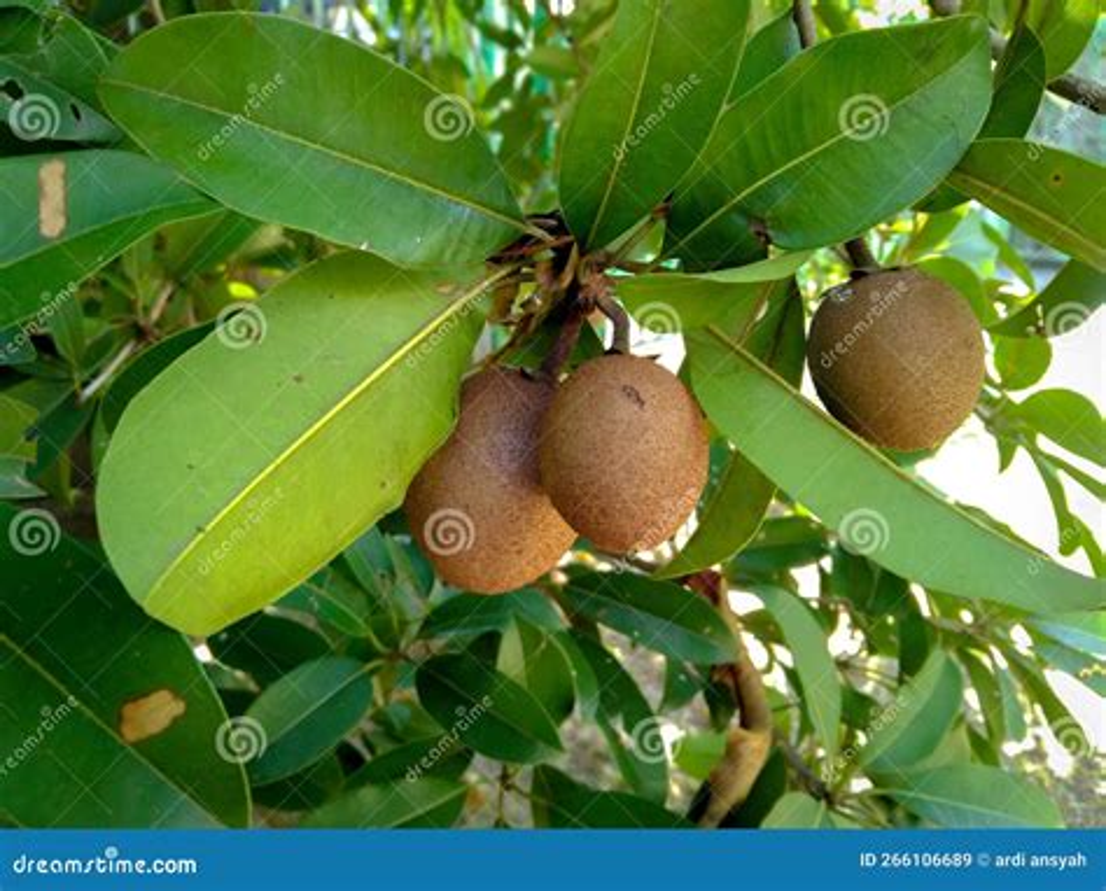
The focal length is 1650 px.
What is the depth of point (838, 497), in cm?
46.8
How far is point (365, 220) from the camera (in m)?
0.461
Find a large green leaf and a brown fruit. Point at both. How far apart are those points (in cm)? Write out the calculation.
Large green leaf: at (316, 138), depth ≈ 46.4 cm
Brown fruit: at (491, 490), depth ≈ 49.8 cm
Offset in the image plane ≈ 11.1 cm
Depth offset = 49.8 - 46.4 = 3.4 cm
Straight-line distance = sqrt(offset in the image plane^2 + depth offset^2) = sqrt(11.1^2 + 3.4^2) = 11.6 cm
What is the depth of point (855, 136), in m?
0.484
